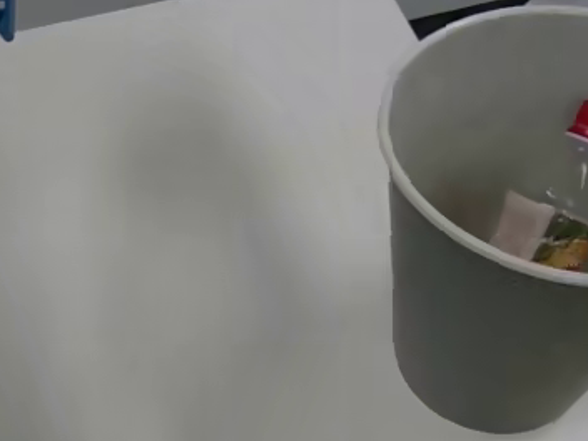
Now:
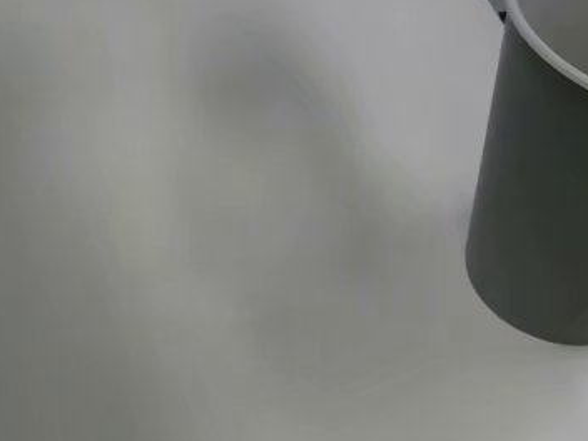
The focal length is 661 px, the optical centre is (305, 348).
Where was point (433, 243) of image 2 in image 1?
[363, 330]
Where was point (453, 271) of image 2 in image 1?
[384, 360]
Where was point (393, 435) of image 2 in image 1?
out of view
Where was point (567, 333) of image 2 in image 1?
[496, 425]
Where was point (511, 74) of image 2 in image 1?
[395, 205]
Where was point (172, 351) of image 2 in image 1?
out of view
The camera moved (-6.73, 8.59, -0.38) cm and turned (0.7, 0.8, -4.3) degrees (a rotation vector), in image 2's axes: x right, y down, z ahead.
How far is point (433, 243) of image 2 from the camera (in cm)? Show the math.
Same point in image 1: (363, 330)
Lens distortion: small
Without the rotation = (363, 330) rotated by (-0.7, -0.8, 4.3) degrees = (355, 342)
Disparity in y = 342 − 243 = 99 px
Pixels from centre = 342 − 348 = -6 px
Depth = (focal length × move down − pixels from centre × move ahead) / disparity = (661 × 8.59 − (-6) × (-0.38)) / 99 = (5677.99 − 2.28) / 99 = 5675.71 / 99 = 57.3 cm
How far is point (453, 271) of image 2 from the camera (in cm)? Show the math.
Same point in image 1: (384, 360)
Lens distortion: small
Without the rotation = (384, 360) rotated by (-0.7, -0.8, 4.3) degrees = (373, 374)
Disparity in y = 374 − 271 = 103 px
Pixels from centre = 374 − 348 = 26 px
Depth = (focal length × move down − pixels from centre × move ahead) / disparity = (661 × 8.59 − 26 × (-0.38)) / 103 = (5677.99 − (-9.88)) / 103 = 5687.87 / 103 = 55.2 cm
